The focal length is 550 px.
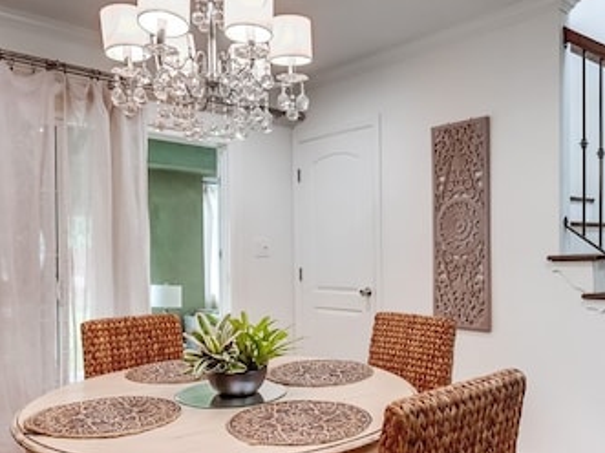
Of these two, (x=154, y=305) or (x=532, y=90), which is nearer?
(x=532, y=90)

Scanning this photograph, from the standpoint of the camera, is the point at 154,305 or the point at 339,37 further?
the point at 154,305

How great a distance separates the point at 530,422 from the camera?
111 inches

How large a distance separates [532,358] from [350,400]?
1635 mm

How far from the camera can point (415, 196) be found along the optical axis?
3.46 metres

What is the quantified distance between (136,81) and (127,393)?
105 centimetres

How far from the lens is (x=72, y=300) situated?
316 centimetres

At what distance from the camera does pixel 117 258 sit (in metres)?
3.34

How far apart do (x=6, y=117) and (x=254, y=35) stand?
184 centimetres

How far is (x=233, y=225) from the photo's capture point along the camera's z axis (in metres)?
4.03

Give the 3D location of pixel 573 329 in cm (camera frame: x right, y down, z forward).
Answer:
(139, 53, 268)

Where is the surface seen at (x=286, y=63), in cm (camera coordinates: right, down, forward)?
(-5, -58, 204)

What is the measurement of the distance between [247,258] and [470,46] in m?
2.08

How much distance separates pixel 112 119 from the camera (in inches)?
134

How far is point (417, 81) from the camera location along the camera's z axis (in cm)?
348

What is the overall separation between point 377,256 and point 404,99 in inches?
40.6

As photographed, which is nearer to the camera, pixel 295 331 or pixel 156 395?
pixel 156 395

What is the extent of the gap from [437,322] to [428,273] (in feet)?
3.99

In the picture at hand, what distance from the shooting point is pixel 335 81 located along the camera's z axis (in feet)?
13.3

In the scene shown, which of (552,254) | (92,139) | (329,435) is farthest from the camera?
(92,139)

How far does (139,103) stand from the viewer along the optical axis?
6.49 ft

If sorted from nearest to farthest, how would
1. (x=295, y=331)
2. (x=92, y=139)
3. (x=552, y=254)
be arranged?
(x=552, y=254) → (x=92, y=139) → (x=295, y=331)

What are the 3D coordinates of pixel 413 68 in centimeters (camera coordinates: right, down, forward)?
(71, -98, 350)
